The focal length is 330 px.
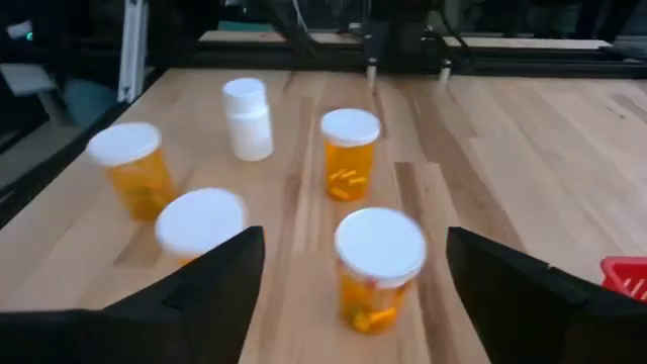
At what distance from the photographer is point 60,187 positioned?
290 mm

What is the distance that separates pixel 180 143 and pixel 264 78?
181 mm

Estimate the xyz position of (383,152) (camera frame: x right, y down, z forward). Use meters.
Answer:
(0.056, -0.032, 0.338)

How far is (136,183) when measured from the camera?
238 mm

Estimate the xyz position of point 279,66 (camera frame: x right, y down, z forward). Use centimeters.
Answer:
(-7.5, -17.7, 49.4)

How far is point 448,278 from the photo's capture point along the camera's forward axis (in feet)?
0.74

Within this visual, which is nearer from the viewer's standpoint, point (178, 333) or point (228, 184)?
point (178, 333)

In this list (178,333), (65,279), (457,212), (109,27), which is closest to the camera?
(178,333)

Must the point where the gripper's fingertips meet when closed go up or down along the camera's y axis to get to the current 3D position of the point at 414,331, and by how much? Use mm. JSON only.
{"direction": "down", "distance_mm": 71}

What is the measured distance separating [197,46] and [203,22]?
0.274 feet

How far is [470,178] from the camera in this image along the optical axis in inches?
12.12

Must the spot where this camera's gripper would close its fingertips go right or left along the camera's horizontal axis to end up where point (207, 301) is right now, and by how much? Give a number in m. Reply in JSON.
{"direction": "left", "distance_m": 0.036}

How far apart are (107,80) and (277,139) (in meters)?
0.34

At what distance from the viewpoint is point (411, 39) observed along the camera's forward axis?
459 millimetres

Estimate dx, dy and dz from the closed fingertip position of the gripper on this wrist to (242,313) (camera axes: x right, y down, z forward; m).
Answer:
(-0.033, 0.016, -0.023)

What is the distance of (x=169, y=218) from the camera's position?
17.5 cm

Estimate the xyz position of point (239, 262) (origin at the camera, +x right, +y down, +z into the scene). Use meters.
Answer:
(-0.023, 0.020, 0.083)

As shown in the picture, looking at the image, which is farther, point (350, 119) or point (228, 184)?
point (228, 184)

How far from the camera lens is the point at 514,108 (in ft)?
1.36

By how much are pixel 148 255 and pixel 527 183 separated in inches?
12.86

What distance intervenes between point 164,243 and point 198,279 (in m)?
0.11

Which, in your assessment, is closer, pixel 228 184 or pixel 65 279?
pixel 65 279

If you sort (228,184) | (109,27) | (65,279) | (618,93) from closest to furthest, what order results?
(65,279) < (228,184) < (618,93) < (109,27)

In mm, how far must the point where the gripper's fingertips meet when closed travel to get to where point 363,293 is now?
67

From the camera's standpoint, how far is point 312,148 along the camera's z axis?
34.3 centimetres

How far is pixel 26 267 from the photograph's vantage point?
0.23m

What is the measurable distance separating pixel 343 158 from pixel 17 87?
3.835 feet
